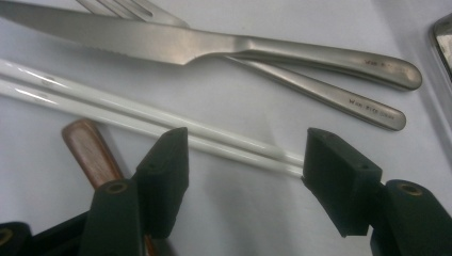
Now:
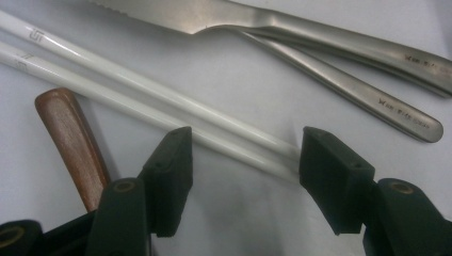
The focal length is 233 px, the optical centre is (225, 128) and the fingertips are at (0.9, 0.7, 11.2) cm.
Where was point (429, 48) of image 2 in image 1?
[383, 51]
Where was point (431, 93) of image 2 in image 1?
[391, 88]
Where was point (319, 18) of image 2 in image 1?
[289, 37]
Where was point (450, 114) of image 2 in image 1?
[410, 104]
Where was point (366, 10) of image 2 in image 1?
[327, 25]
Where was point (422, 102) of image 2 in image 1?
[385, 97]
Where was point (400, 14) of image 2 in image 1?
[356, 25]
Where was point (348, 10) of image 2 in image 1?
[312, 27]
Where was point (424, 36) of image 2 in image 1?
[379, 42]
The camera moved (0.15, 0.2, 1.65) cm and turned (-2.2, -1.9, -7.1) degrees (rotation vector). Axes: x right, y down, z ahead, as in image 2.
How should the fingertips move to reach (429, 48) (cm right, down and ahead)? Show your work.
Match in image 1: (383, 51)
Lens distortion: small
Without the rotation = (383, 51) rotated by (2.2, 1.9, 7.1) degrees = (406, 60)
Shift in x = 406 - 429 = -23 px
Pixels from centre = 406 - 225 = 181 px
Depth = (focal length * move right - pixels from centre * move ahead) / shift = (233 * 0.15 - 181 * 1.65) / (-23) = (34.95 - 298.65) / (-23) = -263.7 / (-23) = 11.5 cm
Right of the camera = (x - centre x) * depth / focal length = (429 - 225) * 11.5 / 233 = 10.1 cm
Down from the camera = (y - centre y) * depth / focal length = (48 - 128) * 11.5 / 233 = -3.9 cm
From the fingertips = (right, down, depth) - fingertips = (10.1, -3.9, 11.5) - (0.9, 0.7, 11.2) = (9.2, -4.6, 0.3) cm
Is that point where the fingertips would close? no
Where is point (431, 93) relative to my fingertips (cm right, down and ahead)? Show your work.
Match in image 1: (391, 88)
Lens distortion: small
Without the rotation = (391, 88) rotated by (2.2, 1.9, 7.1) degrees = (408, 100)
Shift in x = 408 - 431 = -23 px
Pixels from centre = 408 - 225 = 183 px
Depth = (focal length * move right - pixels from centre * move ahead) / shift = (233 * 0.15 - 183 * 1.65) / (-23) = (34.95 - 301.95) / (-23) = -267 / (-23) = 11.6 cm
Right of the camera ≈ 10.4 cm
Down from the camera ≈ -1.8 cm
From the fingertips = (right, down, depth) - fingertips = (10.4, -1.8, 11.6) - (0.9, 0.7, 11.2) = (9.5, -2.5, 0.4) cm
Is that point where the fingertips would close? no
